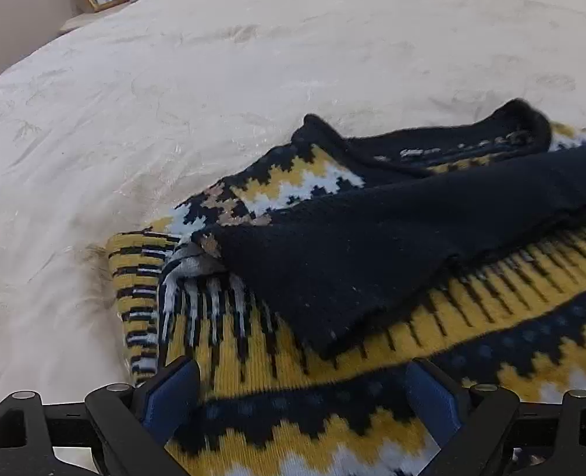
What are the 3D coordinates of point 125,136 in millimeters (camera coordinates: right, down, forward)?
(-127, -79, 311)

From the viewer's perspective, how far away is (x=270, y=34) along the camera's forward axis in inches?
18.23

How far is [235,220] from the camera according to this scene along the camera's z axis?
0.226 meters

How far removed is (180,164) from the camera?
10.99 inches

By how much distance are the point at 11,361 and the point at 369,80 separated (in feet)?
1.117

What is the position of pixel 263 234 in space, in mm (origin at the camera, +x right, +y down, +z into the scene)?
(-12, -1, 177)

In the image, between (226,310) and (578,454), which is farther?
(226,310)

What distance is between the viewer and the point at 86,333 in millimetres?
187

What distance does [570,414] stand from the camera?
75 mm

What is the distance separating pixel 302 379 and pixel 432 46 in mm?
413

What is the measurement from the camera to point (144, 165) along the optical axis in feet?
0.915

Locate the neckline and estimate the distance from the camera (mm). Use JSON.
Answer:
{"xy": [454, 146], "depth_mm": 278}

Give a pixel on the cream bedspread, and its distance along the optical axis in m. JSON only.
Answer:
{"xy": [133, 110], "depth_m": 0.342}

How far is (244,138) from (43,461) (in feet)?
0.855

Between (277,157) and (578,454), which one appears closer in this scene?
(578,454)

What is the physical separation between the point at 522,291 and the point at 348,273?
8.5 centimetres

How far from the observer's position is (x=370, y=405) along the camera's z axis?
0.485 feet

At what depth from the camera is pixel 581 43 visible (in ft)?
1.572

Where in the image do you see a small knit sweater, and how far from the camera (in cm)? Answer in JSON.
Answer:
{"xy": [425, 319], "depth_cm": 17.1}

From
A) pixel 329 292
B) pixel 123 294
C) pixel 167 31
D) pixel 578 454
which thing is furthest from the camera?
pixel 167 31
